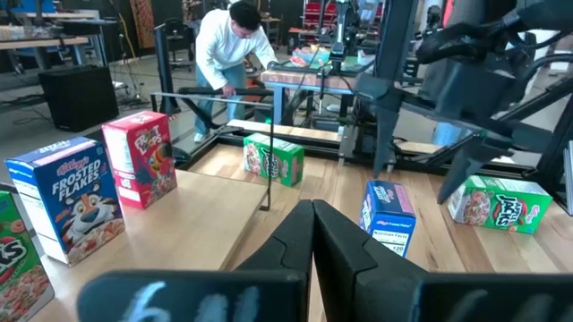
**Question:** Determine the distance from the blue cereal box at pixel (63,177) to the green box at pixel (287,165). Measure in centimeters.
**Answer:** 34.5 centimeters

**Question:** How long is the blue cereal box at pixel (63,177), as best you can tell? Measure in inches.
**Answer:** 5.0 inches

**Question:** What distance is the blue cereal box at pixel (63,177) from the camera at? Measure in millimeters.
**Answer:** 282 millimeters

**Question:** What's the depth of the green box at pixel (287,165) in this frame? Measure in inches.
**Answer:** 21.5 inches

